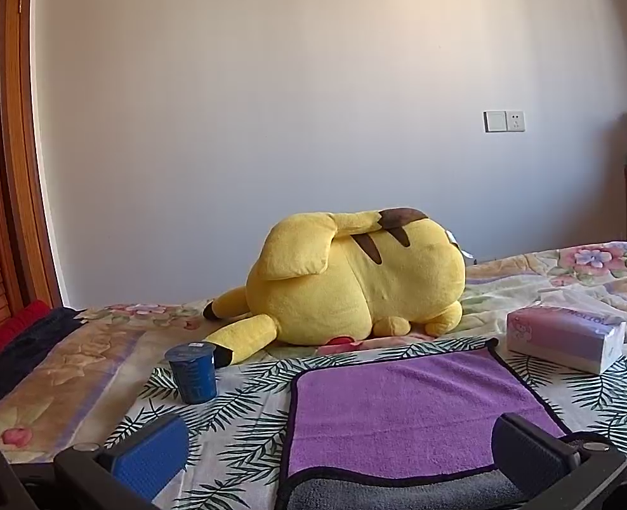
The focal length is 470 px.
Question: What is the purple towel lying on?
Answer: The purple towel is lying on a white cloth with a green leaf pattern.

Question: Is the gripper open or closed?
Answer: It is open.

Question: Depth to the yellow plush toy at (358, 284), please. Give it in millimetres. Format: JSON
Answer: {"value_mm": 796}

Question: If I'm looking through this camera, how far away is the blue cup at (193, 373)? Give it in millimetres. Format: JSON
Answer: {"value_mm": 575}

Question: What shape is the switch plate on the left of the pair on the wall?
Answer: Roughly square.

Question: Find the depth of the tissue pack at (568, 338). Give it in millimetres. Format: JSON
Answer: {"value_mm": 542}

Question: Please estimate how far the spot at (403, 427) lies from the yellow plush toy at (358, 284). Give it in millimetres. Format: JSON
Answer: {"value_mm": 355}

